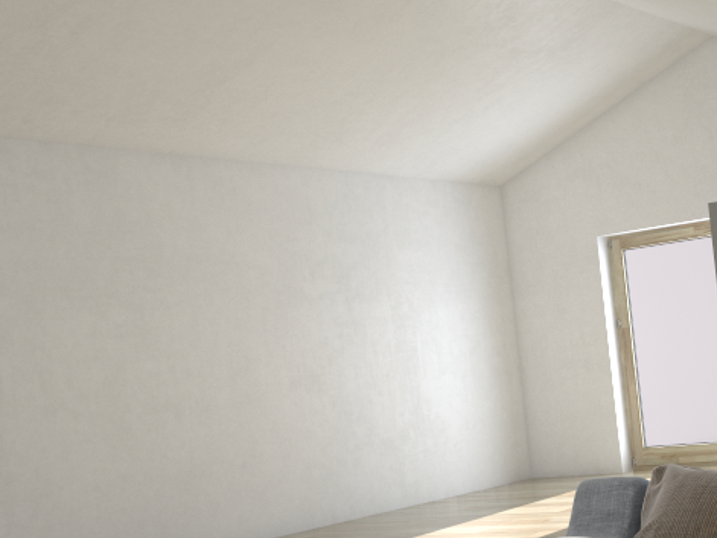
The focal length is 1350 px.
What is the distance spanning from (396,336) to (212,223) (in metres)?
2.12

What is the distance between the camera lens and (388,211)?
11464mm

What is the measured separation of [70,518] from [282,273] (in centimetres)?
259

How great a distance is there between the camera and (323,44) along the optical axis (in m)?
9.10

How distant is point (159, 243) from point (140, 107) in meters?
1.01

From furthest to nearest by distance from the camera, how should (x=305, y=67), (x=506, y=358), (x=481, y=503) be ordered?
(x=506, y=358) > (x=481, y=503) > (x=305, y=67)

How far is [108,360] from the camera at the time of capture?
9076 mm

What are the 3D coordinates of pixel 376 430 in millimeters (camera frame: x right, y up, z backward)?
(151, -1305, -10969)

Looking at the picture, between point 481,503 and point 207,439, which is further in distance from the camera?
point 481,503

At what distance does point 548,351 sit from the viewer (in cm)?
1244

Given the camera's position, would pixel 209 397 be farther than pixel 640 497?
Yes

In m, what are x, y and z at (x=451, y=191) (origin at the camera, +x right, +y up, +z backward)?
(0.84, 0.69, -12.18)

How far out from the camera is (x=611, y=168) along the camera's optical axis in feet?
39.4

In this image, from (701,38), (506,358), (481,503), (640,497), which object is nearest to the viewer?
(640,497)

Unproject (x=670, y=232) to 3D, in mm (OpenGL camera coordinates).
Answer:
(2768, 333, -11824)

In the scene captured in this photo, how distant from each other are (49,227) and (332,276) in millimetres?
2604

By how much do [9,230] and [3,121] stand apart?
0.66 meters

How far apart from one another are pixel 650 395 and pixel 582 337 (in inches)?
32.3

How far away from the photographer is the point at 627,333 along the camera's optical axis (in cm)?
1210

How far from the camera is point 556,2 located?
9742 mm

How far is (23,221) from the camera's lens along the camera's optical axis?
8.75m

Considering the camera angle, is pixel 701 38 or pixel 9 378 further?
pixel 701 38

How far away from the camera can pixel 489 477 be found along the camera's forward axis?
12.0m
